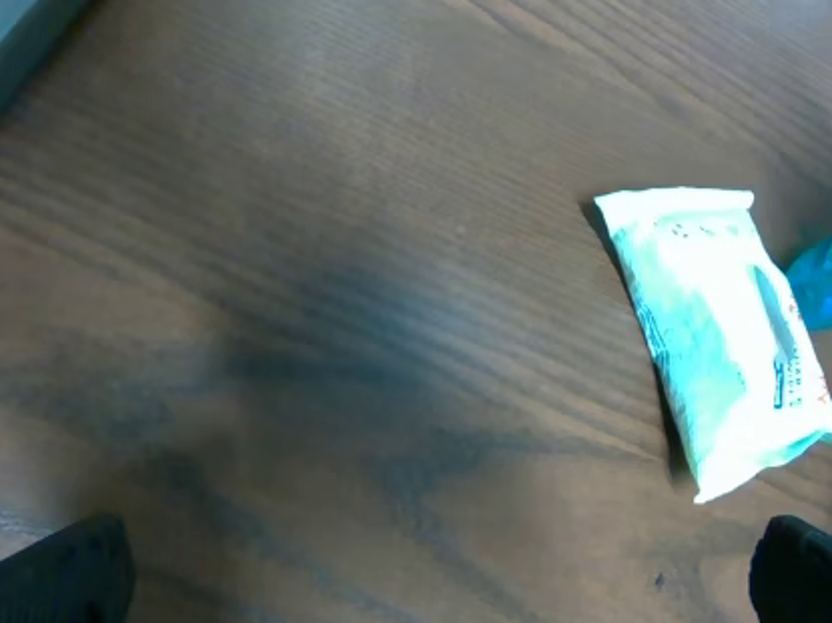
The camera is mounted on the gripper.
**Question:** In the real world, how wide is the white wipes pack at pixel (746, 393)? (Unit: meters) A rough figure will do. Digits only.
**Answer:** 0.06

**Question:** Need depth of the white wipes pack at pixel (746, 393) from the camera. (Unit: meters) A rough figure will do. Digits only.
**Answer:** 0.23

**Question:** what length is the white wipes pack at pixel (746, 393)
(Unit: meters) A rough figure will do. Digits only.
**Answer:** 0.12

